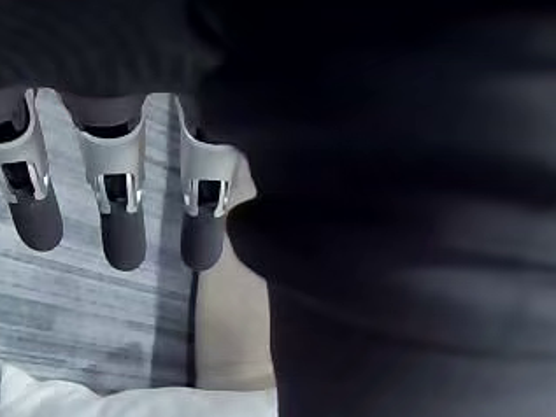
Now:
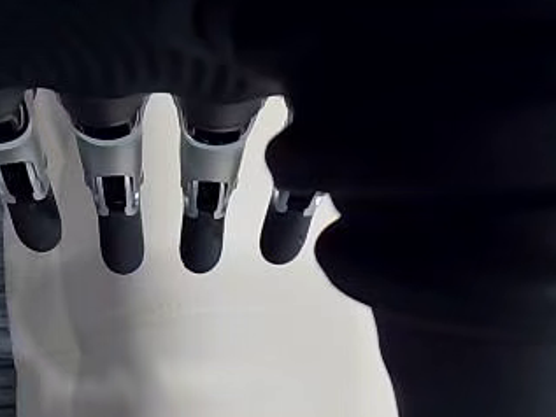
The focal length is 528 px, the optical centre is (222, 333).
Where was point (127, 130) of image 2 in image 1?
on the gripper
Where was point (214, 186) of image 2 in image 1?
on the gripper
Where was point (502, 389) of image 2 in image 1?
on the gripper
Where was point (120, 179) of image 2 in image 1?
on the gripper
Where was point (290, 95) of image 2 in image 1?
on the gripper
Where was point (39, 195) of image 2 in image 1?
on the gripper
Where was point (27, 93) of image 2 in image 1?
on the gripper
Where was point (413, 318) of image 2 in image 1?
on the gripper
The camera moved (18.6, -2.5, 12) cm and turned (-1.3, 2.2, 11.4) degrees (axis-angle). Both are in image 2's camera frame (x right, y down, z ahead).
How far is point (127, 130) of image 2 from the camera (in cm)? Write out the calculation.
Match in image 1: it moves with the camera, so can't triangulate
Depth by eye ≈ 13.7 cm
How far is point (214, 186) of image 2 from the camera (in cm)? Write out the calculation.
Match in image 1: it moves with the camera, so can't triangulate
Depth by eye ≈ 14.9 cm
